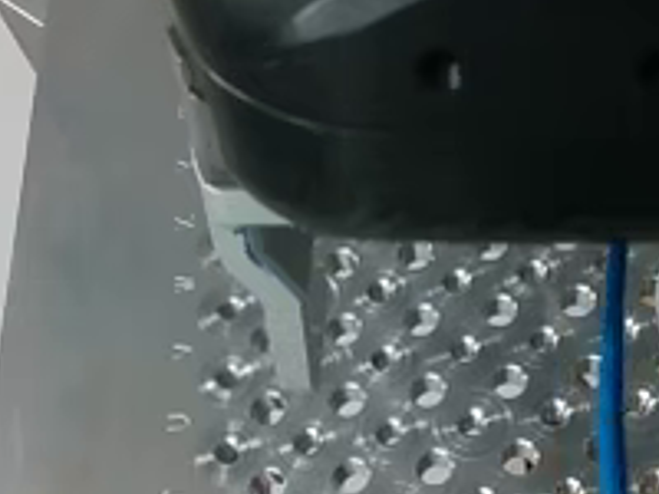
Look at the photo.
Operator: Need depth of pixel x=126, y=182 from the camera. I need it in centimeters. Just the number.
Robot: 29.4
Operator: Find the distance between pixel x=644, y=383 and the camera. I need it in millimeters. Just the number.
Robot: 230
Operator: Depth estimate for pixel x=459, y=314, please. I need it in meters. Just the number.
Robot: 0.249
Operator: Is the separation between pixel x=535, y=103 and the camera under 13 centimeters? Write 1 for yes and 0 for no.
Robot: 1
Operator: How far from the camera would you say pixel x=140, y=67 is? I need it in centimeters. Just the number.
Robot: 31.9
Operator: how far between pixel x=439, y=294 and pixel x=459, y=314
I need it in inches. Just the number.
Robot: 0.3
